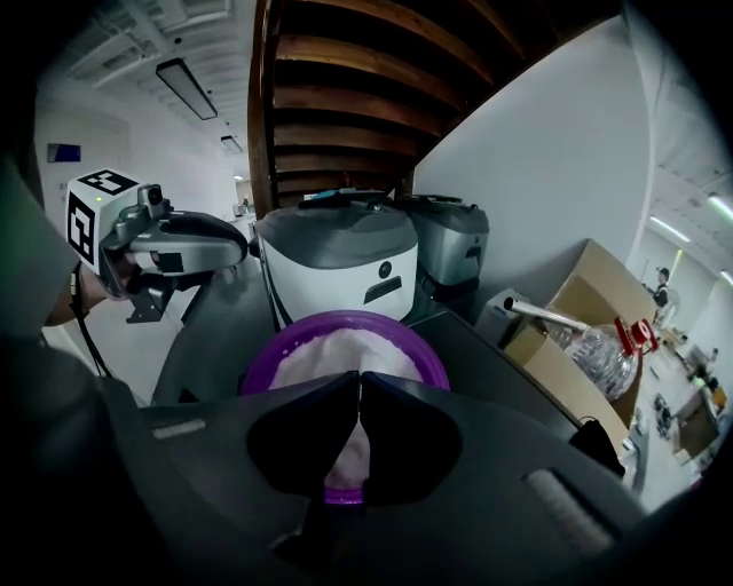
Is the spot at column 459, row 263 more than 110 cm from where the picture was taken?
nope

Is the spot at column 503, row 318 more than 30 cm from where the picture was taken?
yep

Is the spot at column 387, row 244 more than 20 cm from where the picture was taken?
yep

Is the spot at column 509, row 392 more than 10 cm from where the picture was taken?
yep

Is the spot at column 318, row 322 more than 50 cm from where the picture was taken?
nope

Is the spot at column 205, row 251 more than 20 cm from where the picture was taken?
nope

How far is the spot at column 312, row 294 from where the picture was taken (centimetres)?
43.8 cm

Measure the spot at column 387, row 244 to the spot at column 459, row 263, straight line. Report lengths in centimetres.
58.2 cm

